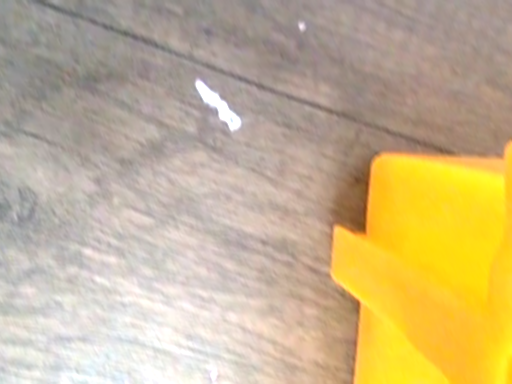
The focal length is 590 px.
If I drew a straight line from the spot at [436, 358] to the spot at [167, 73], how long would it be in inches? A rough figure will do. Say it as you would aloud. four inches
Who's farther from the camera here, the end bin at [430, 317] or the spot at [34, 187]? the spot at [34, 187]
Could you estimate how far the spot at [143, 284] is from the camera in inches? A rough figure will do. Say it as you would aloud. six inches
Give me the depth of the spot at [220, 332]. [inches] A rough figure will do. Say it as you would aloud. six inches
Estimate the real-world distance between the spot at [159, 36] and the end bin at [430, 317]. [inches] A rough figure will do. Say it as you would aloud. four inches
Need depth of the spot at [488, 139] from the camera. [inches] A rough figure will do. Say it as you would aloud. six inches
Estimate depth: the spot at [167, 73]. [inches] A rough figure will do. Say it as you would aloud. six inches
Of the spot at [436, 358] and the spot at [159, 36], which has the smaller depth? the spot at [436, 358]
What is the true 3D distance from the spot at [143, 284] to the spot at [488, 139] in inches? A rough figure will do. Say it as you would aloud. four inches
